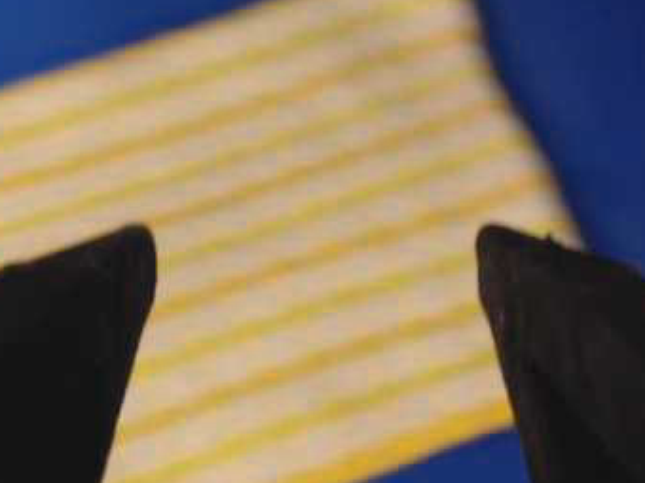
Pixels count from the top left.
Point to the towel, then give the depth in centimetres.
207,171, 33.7 centimeters
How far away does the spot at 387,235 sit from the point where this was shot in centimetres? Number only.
32.6
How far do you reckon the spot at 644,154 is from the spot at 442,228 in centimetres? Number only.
6.1
